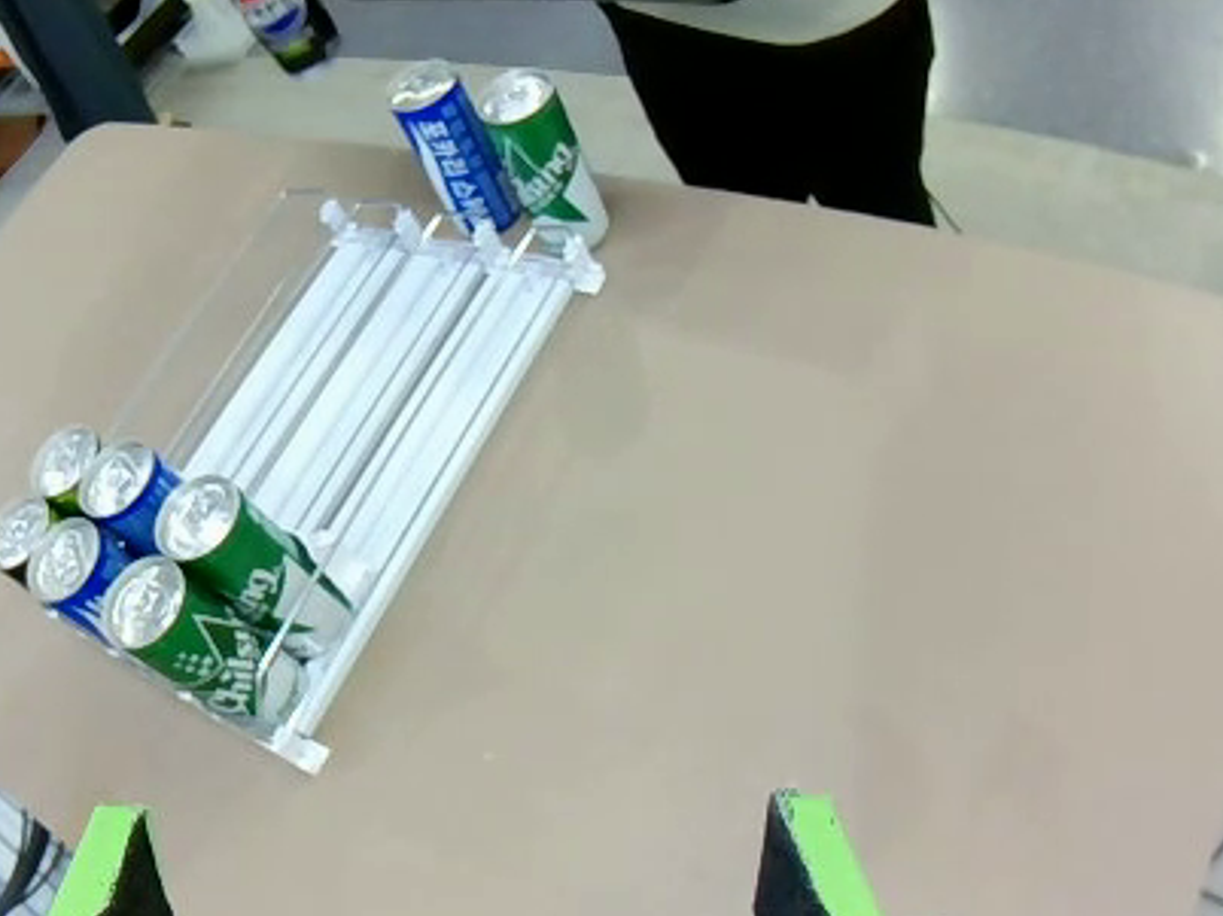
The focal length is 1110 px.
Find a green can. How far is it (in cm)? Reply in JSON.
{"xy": [527, 120], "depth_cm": 66.6}
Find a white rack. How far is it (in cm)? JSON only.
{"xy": [372, 372], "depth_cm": 76.8}
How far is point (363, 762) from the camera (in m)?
0.617
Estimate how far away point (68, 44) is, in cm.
235.9
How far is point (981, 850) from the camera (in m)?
0.468
